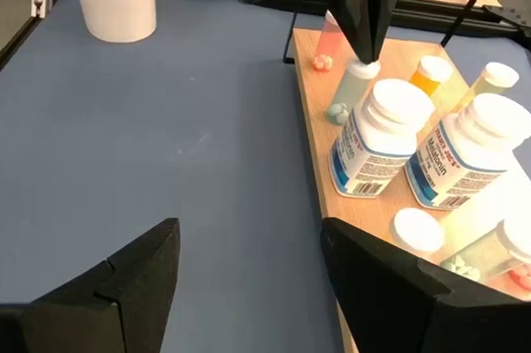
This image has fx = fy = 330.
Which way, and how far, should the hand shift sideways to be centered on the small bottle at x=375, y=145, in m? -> 0.086 m to the right
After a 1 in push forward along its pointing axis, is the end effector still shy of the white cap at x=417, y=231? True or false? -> True
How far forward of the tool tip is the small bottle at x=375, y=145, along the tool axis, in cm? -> ~11.4 cm
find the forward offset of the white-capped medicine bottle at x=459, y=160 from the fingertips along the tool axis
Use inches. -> ~4.6 in
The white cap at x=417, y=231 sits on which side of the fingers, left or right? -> Right
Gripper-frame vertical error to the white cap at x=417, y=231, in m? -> 0.033 m down
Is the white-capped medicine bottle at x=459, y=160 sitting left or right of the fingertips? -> Right
